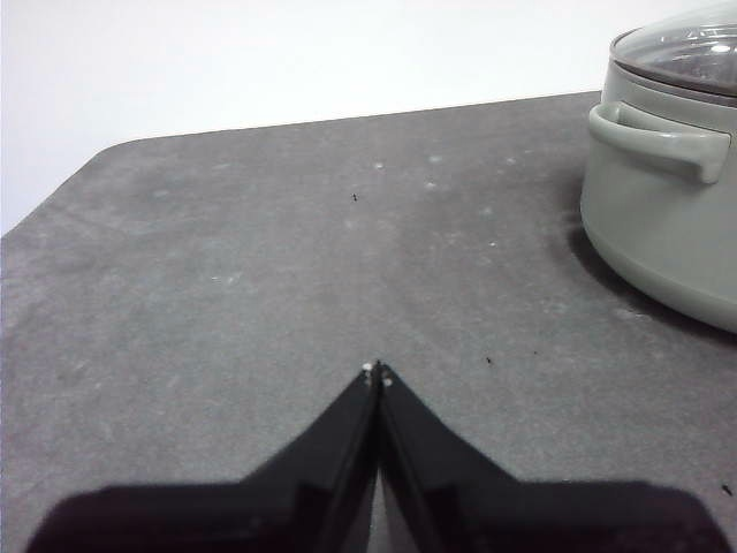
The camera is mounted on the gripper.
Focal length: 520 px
1. depth of the pot near (x=656, y=220)
Give it in inches. Reply in plain English.
That's 11.4 in.
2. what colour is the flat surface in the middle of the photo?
it's dark grey.
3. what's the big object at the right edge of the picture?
it's a cooking pot with a side handle.
4. quick check: the point at (x=640, y=432) or the point at (x=546, y=307) closer to cam? Reply in plain English.
It looks like the point at (x=640, y=432) is nearer.
5. Which one is less deep in the scene, the point at (x=721, y=485) or the point at (x=628, y=335)? Reply in plain English.
The point at (x=721, y=485) is nearer.
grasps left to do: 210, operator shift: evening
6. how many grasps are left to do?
210 grasps
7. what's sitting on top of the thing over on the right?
a see-through lid is on top of it.
